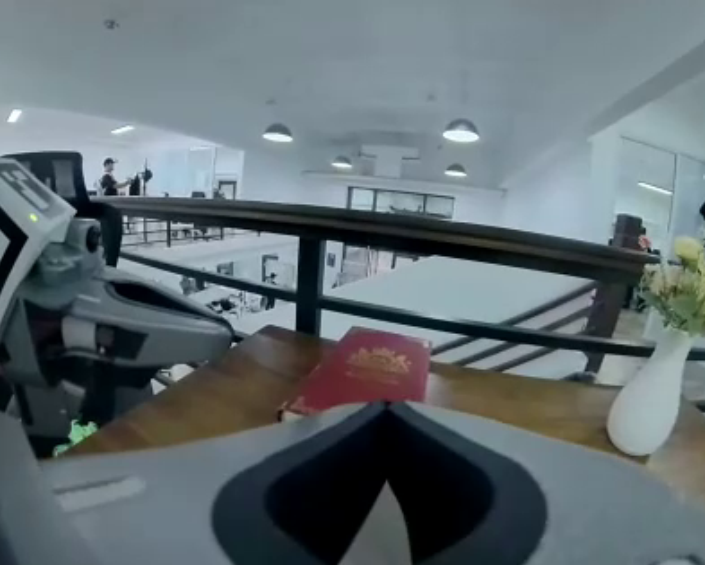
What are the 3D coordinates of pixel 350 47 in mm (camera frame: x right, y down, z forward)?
(-106, -3081, 2878)

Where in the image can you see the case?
(370,556)

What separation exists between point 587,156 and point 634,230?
4.522 feet

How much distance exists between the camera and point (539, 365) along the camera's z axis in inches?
70.91

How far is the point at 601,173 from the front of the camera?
1978 millimetres

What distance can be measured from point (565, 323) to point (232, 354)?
2.225m

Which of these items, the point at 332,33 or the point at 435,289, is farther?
the point at 332,33

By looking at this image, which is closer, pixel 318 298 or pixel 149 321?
pixel 149 321

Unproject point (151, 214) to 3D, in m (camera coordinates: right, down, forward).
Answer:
(-0.702, -0.227, 0.828)

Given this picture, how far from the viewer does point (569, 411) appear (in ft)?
1.175

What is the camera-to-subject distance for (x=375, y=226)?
0.582 metres

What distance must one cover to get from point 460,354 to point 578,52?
309.1 cm

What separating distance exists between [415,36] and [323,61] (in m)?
1.337

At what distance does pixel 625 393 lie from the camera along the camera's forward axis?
0.918 ft

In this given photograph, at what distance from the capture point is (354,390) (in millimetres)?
368

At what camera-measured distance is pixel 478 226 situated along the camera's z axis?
522 mm

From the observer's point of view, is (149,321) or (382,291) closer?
(149,321)

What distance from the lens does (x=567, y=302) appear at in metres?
1.680
